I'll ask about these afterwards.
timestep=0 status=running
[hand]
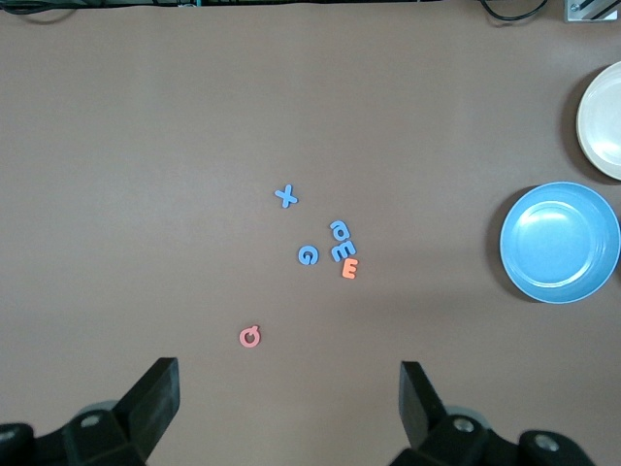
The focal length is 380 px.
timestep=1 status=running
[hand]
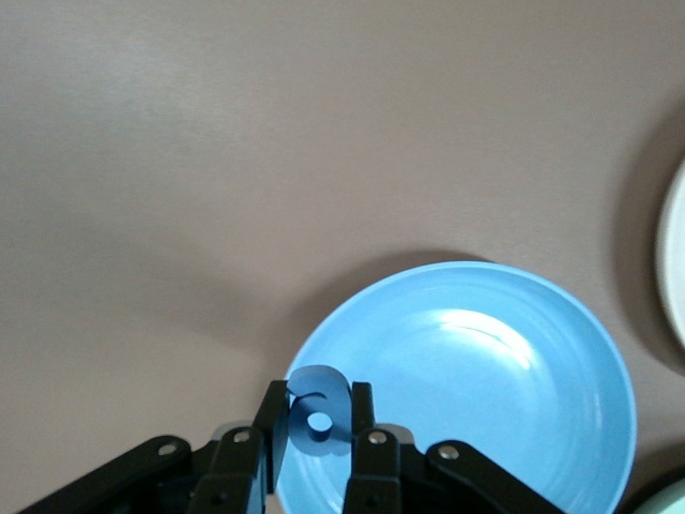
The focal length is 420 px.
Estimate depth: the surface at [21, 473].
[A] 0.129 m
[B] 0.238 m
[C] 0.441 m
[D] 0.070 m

B

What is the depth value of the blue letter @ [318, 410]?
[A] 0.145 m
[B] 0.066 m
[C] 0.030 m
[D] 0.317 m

A

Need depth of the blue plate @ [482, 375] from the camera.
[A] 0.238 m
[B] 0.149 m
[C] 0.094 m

A

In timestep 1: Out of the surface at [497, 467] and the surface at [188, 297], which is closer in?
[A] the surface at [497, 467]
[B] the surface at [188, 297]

A

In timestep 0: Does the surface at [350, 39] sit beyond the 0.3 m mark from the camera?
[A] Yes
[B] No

A

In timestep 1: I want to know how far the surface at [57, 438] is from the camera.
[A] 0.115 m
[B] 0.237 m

B

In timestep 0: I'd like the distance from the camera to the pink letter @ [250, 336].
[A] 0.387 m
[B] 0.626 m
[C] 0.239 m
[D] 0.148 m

B

